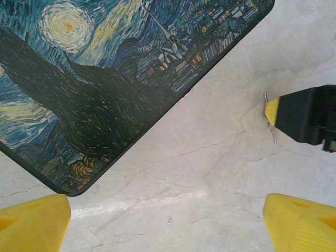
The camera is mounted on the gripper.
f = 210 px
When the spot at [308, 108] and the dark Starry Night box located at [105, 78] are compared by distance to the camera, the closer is the dark Starry Night box located at [105, 78].
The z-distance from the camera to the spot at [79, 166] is 0.148 metres.
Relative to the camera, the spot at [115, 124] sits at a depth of 0.152 metres.
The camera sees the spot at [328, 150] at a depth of 0.207 metres.
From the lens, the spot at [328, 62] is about 0.322 metres away.
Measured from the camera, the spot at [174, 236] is 0.277 metres away.
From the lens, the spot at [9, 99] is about 0.130 metres away.
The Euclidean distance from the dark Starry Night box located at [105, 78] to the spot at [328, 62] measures 0.354 metres.
